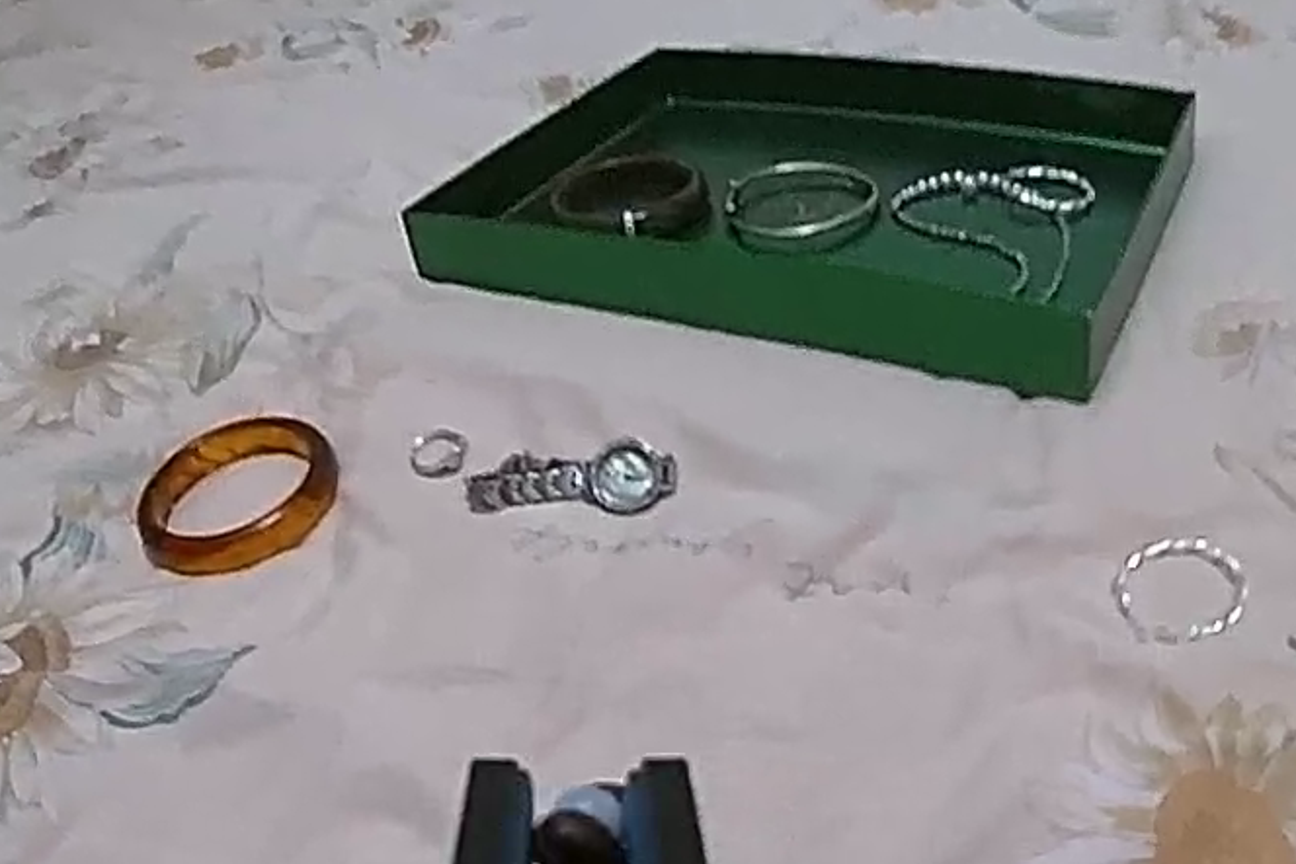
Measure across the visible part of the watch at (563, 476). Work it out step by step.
True size ≈ 6.9 cm
Edge pixels: (469, 476), (676, 476)
Apparent size = 676 − 469 = 207 px
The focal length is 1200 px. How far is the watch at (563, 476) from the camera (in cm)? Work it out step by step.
Distance from the camera = focal length × true size ÷ apparent size = 1200 × 6.9 ÷ 207 = 40.0 cm
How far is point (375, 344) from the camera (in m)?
0.483
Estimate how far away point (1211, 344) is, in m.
0.373
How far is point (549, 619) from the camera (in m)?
0.342
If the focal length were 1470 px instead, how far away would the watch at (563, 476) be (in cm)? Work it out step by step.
Distance from the camera = focal length × true size ÷ apparent size = 1470 × 6.9 ÷ 207 = 49.0 cm
